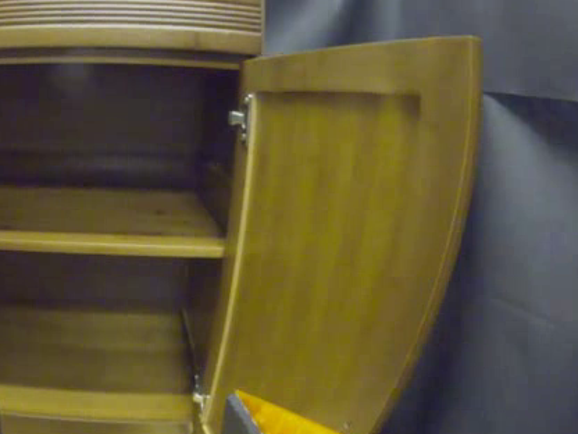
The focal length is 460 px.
Q: Depth estimate for the point at (36, 354), please.
A: around 59.8 cm
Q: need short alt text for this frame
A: Open wooden cabinet with empty shelves
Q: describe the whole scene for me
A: A wooden cabinet stands with its curved-looking door swung open to the right, showing shelves with nothing visible on them. Dark grey-blue fabric hangs behind it. An orange and grey piece, likely part of the gripper, pokes in at the bottom edge.
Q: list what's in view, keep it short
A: Wooden cabinet with shelves, open door, metal hinges, dark grey-blue fabric, orange and grey gripper part
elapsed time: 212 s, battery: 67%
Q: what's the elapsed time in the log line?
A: The elapsed time is 212 s.
